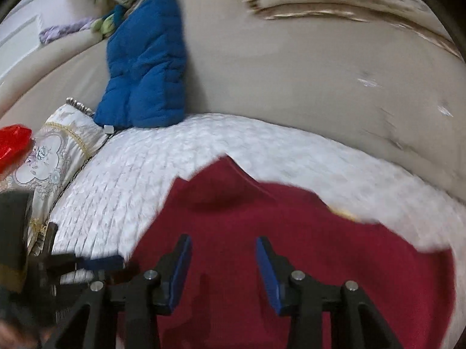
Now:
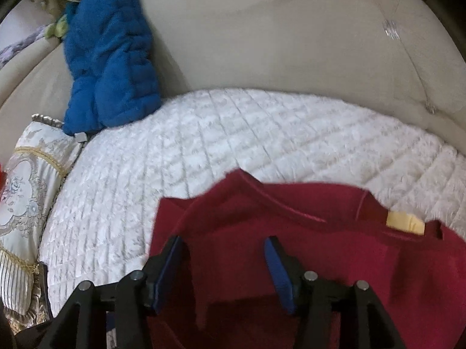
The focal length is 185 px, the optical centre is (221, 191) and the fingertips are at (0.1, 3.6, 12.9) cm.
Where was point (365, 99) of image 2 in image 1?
[341, 134]
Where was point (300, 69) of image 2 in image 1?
[293, 108]
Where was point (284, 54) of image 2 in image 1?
[283, 96]
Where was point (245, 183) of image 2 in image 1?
[230, 167]
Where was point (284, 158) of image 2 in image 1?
[264, 170]
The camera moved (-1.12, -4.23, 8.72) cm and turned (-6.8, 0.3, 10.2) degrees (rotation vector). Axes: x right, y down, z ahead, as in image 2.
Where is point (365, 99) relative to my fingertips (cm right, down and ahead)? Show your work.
Match in image 1: (341, 134)
Lens distortion: too large to triangulate
Depth ~ 17.4 cm
Right of the camera ~ 20.1 cm
Down from the camera ~ -12.9 cm
From the fingertips = (right, down, depth) - fingertips = (20.1, -12.9, 17.4) - (0.1, 3.6, 12.9) = (20.0, -16.5, 4.5) cm
Is that point where the fingertips would close? no
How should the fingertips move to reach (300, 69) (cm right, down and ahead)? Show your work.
Match in image 1: (293, 108)
Lens distortion: too large to triangulate
Depth ~ 21.2 cm
Right of the camera ~ 11.6 cm
Down from the camera ~ -18.1 cm
From the fingertips = (right, down, depth) - fingertips = (11.6, -18.1, 21.2) - (0.1, 3.6, 12.9) = (11.5, -21.7, 8.3) cm
Is that point where the fingertips would close? no
